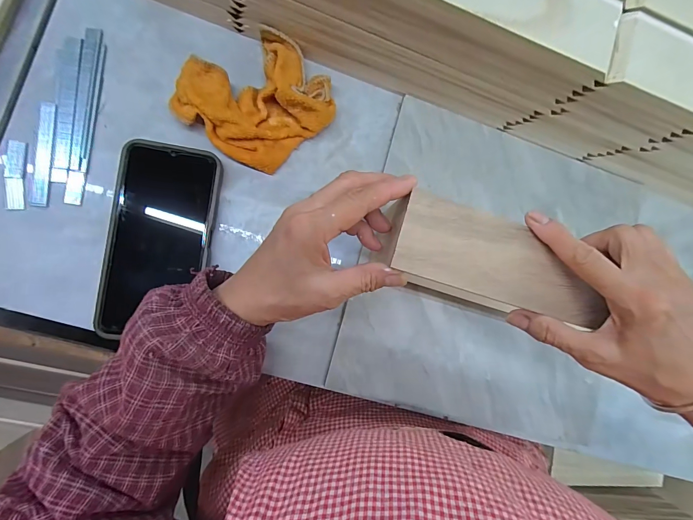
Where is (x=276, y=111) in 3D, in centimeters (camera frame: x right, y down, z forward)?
(-6.6, -14.0, 31.1)

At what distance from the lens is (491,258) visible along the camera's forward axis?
22.9cm

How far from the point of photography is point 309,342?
1.050 ft

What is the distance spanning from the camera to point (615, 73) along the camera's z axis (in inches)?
9.69

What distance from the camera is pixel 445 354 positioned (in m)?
0.338

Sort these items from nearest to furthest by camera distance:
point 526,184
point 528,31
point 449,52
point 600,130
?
point 528,31 < point 449,52 < point 600,130 < point 526,184

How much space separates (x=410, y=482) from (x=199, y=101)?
1.029 ft

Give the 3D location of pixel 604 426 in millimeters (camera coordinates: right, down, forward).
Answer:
(289, 186, 368)

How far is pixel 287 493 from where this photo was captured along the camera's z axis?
0.584 ft

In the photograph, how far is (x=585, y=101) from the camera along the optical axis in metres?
0.271

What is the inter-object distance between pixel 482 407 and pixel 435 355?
0.075 meters

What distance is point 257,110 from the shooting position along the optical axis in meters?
0.303

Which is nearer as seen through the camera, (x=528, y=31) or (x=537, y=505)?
(x=537, y=505)

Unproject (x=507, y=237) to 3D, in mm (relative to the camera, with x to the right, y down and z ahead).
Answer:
(113, -16, 230)

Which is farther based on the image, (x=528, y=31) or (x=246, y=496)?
(x=528, y=31)

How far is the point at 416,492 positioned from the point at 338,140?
29.1 centimetres

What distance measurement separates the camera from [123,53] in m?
0.299

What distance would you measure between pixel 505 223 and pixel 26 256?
38.5cm

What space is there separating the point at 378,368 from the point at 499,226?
176 millimetres

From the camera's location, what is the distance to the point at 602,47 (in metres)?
0.241

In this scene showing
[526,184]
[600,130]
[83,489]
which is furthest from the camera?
[526,184]

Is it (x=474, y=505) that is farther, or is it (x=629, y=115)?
(x=629, y=115)

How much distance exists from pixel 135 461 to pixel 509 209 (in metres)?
0.383
